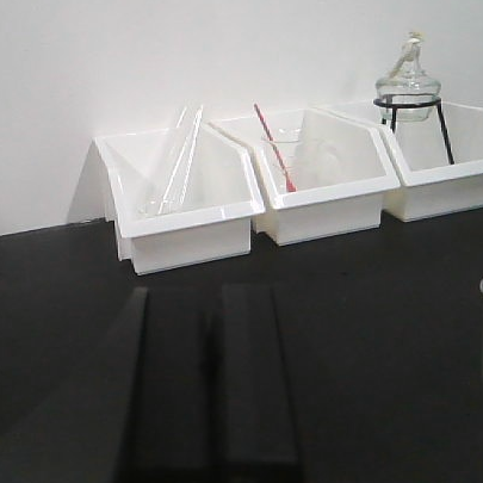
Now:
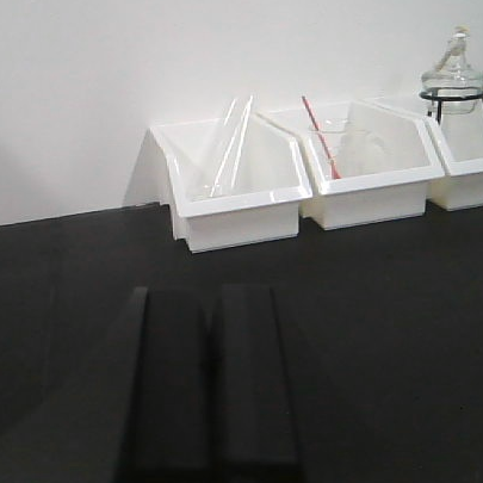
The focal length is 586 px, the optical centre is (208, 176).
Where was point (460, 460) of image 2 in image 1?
out of view
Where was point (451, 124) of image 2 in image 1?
[406, 132]
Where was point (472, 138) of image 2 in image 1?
[427, 147]
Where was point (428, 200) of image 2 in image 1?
[384, 212]
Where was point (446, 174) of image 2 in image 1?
[402, 185]
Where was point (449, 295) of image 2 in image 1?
[408, 316]
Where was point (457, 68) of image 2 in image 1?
[411, 74]
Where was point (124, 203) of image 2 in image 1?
[68, 220]
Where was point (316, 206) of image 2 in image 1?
[270, 221]
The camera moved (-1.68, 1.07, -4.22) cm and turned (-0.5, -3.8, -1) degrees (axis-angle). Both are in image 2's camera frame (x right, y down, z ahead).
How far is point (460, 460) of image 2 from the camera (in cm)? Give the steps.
Same point in image 1: out of view, so can't triangulate
Depth ≈ 34.5 cm
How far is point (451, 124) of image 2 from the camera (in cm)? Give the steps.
Same point in image 1: (406, 132)
Lens distortion: small
Without the rotation = (406, 132) rotated by (0.5, 3.8, 1) degrees = (451, 130)
Shift in y = 130 − 124 = 6 px, too small to triangulate
Depth ≈ 86.7 cm
